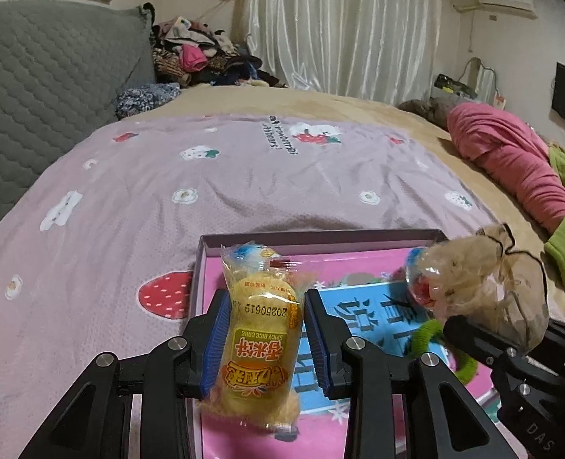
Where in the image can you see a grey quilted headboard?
(22, 87)

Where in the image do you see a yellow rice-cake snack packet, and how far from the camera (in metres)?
(260,342), 0.107 metres

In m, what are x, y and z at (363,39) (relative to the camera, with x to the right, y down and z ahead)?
(0.837, -1.877, 1.853)

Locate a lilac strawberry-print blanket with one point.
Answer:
[233, 180]

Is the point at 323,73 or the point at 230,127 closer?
the point at 230,127

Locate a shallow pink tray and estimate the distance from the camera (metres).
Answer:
[354, 237], 0.278 metres

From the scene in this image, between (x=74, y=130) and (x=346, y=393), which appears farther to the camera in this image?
(x=74, y=130)

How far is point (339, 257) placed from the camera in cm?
27.6

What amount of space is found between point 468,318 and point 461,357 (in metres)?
0.136

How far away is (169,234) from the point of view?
270mm

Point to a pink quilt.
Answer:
[512, 160]

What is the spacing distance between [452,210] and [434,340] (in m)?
0.283

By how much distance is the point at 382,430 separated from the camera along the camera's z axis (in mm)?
43

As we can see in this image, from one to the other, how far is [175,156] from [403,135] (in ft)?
2.267

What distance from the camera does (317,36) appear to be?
176.4 centimetres

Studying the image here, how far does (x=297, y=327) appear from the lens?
0.116 metres

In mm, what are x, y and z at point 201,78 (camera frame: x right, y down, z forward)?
(-488, -938, 1278)

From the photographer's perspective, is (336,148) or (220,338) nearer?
(220,338)

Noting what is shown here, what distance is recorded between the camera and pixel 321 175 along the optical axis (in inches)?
15.88

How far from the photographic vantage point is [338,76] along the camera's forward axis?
207.5 cm

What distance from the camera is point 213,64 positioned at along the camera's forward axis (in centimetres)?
128.3

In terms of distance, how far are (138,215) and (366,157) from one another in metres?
0.445
